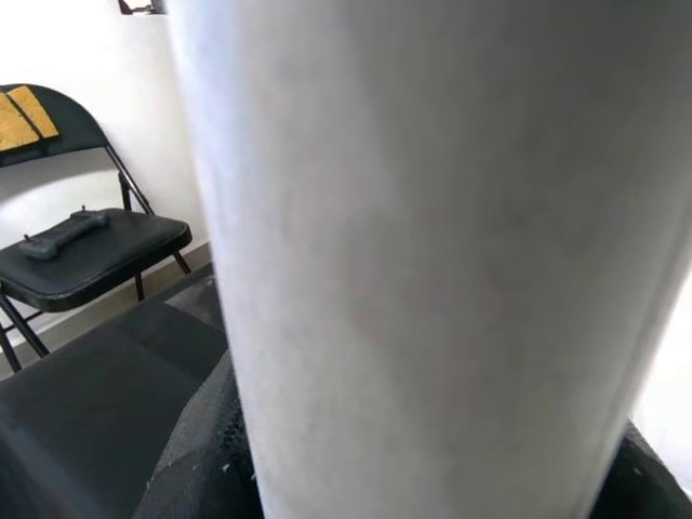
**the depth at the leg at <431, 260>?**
Approximately 51 millimeters.

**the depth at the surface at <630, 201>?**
Approximately 50 millimeters.

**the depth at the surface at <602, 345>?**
Approximately 56 millimeters.

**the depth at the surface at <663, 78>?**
Approximately 46 millimeters.

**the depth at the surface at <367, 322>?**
Approximately 54 millimeters.

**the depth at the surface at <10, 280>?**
Approximately 970 millimeters.

